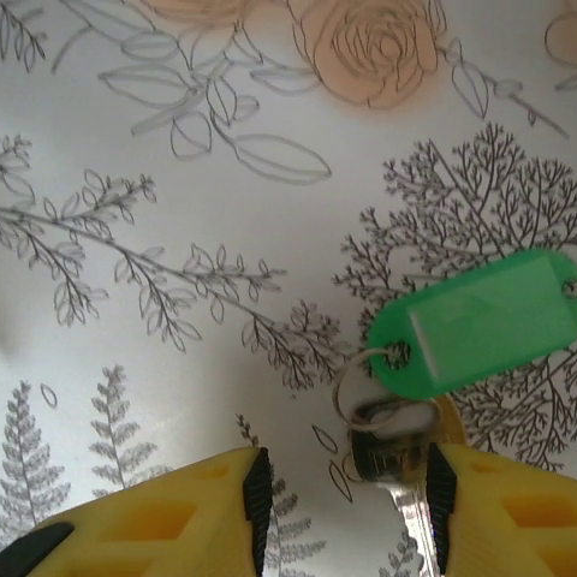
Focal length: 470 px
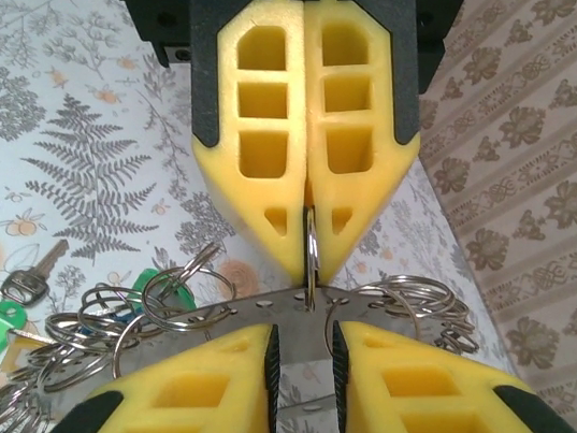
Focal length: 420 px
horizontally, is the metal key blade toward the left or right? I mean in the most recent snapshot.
left
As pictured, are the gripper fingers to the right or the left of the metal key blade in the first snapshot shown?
left
